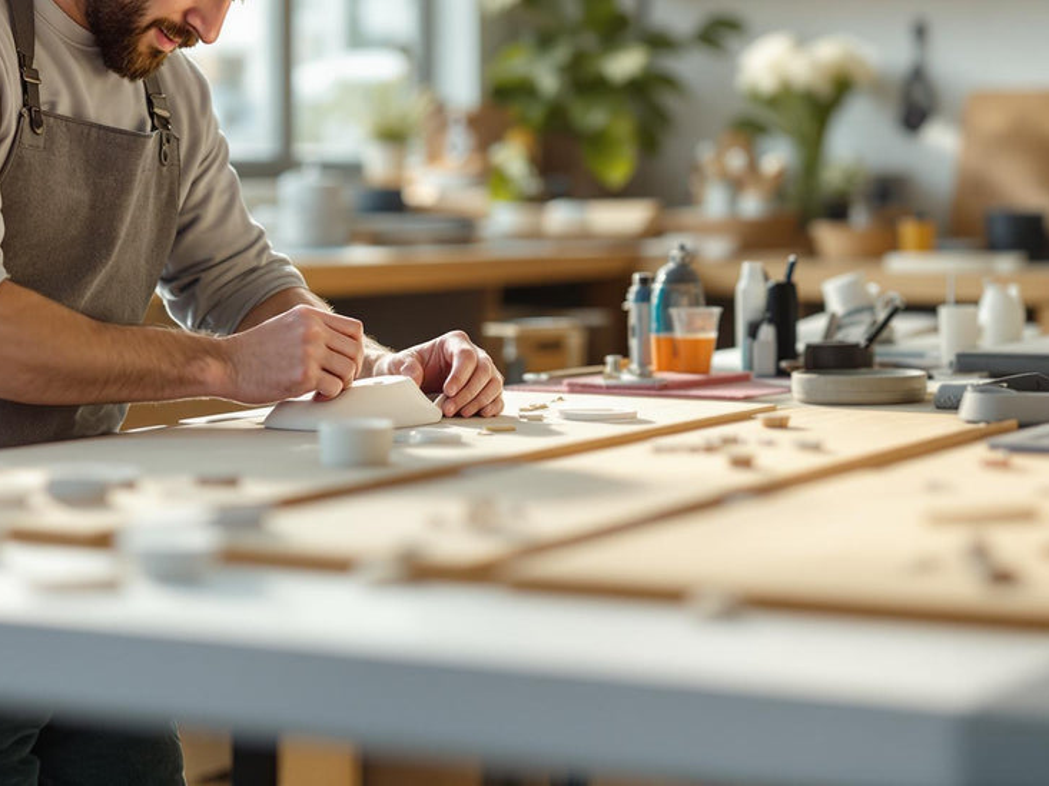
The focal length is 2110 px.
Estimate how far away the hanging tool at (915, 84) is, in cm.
582.4
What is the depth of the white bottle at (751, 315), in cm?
269.5
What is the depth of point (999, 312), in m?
2.795
